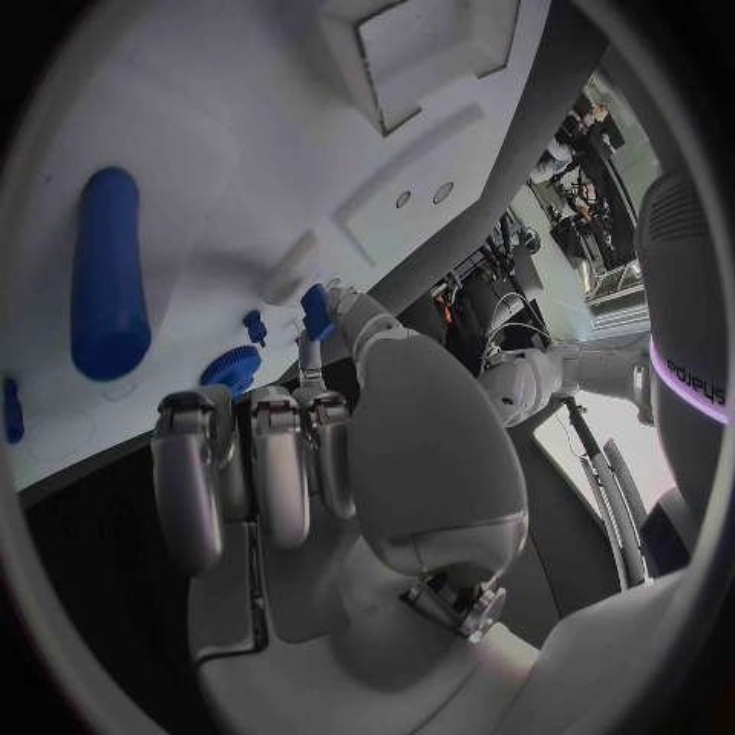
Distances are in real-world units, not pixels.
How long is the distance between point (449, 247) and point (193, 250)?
0.418 metres

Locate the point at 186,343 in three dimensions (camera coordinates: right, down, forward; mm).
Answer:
(-112, -11, 101)

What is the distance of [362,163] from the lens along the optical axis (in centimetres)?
8.7

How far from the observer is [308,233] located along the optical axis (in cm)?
10.9

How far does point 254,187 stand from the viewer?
6.2 centimetres

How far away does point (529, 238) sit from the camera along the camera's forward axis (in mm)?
1111

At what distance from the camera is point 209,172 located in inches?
1.60

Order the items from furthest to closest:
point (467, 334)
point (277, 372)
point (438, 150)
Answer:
point (467, 334) > point (277, 372) > point (438, 150)

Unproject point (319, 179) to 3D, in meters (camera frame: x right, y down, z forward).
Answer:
(-0.021, -0.071, 0.081)

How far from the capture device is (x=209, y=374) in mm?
143

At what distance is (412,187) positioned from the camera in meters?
0.117

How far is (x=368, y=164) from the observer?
0.297 ft

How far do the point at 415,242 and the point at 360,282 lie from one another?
7.7cm

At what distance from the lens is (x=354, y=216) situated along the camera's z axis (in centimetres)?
11.2

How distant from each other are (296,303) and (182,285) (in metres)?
0.090

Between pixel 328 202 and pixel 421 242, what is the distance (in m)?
0.173

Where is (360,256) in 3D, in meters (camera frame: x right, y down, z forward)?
(-0.002, -0.078, 0.173)

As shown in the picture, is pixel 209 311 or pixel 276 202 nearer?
pixel 276 202

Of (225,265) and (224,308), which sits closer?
(225,265)

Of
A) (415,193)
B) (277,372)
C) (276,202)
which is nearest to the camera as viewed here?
(276,202)

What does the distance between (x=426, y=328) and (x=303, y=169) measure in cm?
135.9

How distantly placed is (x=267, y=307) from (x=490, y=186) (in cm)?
31.2

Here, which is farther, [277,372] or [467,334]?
[467,334]
